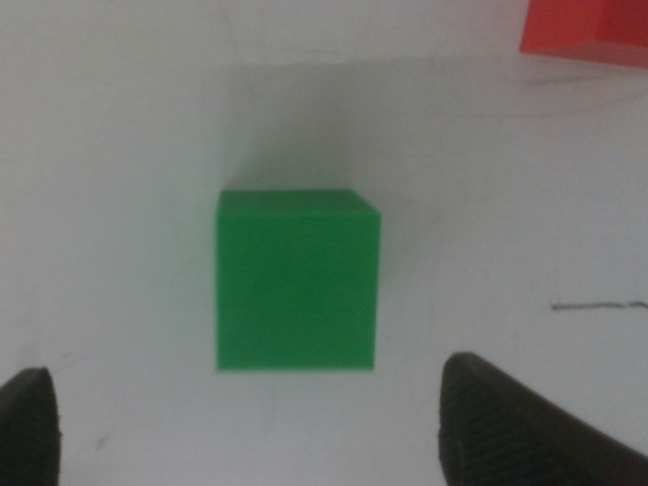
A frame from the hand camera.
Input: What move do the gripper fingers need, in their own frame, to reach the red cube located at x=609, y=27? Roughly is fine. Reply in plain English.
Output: Approximately 10 centimetres to the right, 7 centimetres up and 9 centimetres forward.
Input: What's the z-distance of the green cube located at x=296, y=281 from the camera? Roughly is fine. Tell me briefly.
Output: About 19 centimetres.
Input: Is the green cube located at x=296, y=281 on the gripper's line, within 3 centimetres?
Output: Yep
